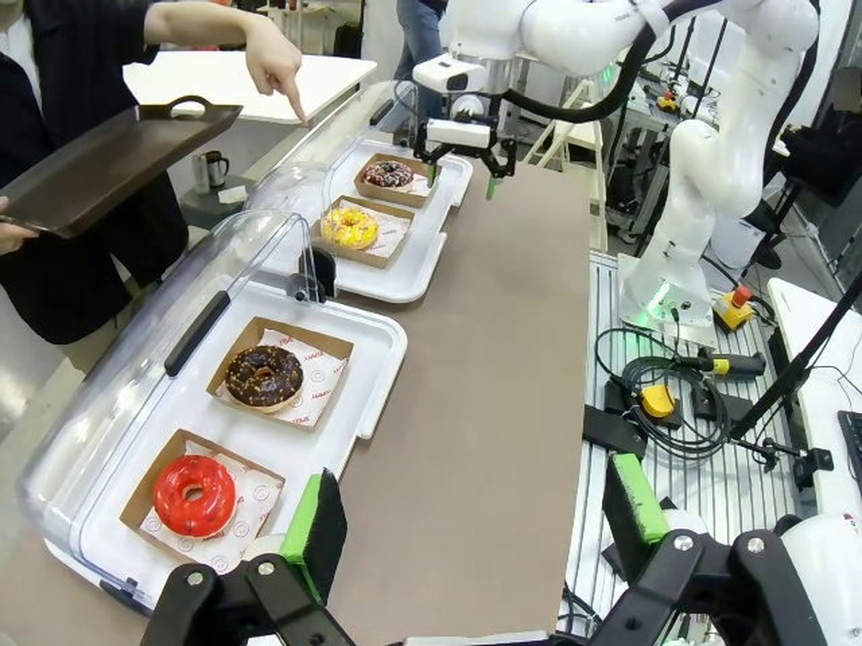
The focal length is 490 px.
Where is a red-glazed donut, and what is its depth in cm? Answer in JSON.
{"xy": [195, 491], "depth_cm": 44.8}
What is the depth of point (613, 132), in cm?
207.5
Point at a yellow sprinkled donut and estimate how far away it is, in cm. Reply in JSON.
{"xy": [348, 228], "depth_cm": 75.7}
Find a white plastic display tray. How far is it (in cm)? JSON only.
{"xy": [294, 454], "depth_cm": 51.9}
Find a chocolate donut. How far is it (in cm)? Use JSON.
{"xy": [264, 376], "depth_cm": 55.6}
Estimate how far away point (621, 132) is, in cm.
219.4
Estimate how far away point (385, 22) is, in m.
2.508
